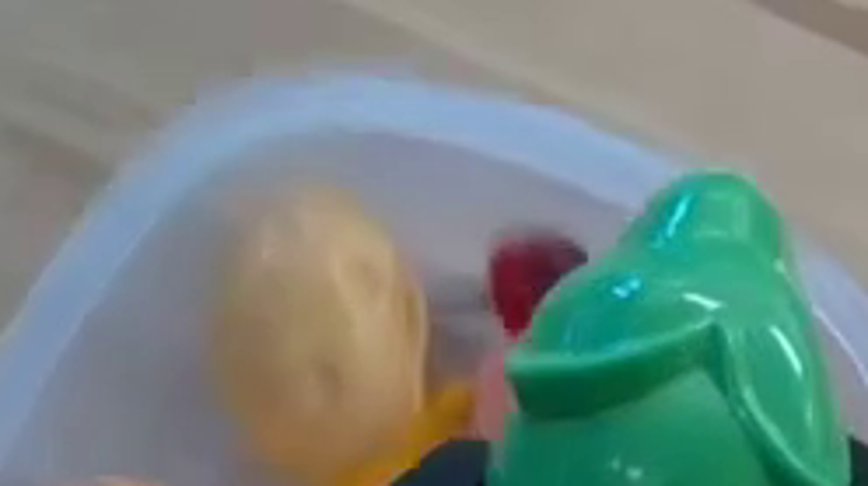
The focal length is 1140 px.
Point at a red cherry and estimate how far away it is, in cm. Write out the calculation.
Location: (537, 253)
Endpoints: (495, 303), (559, 233)
Size in pixels = √((559 - 495)² + (303 - 233)²) = 95 px
Real size ≈ 2.1 cm
Depth = focal length × real size / size in pixels = 1140 × 2.1 / 95 = 25.2 cm
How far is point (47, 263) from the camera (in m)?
0.255
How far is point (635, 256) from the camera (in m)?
0.096
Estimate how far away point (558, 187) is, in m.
0.248
